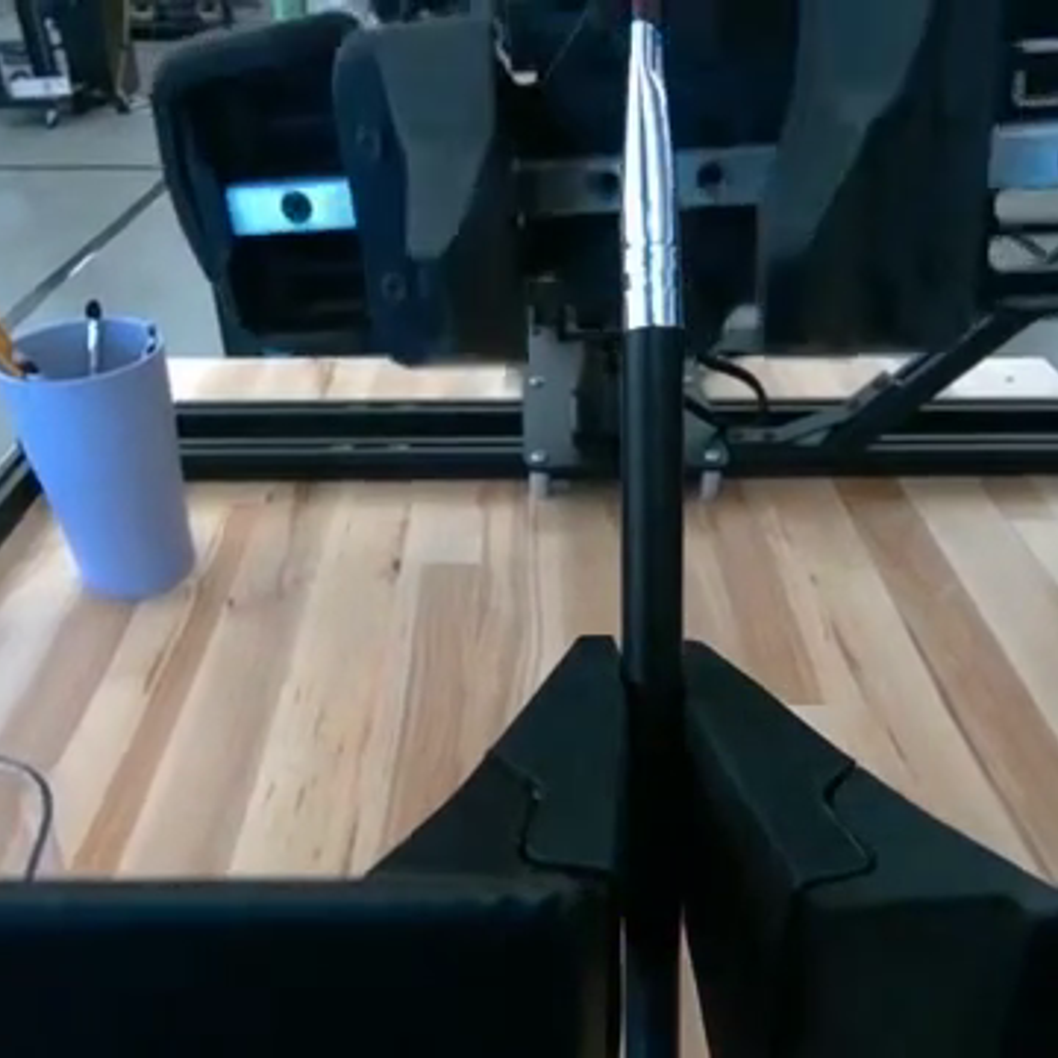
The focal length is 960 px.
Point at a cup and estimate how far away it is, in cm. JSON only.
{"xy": [92, 415], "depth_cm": 43.6}
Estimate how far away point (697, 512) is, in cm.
58.2
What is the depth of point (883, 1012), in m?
0.048
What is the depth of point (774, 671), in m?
0.464
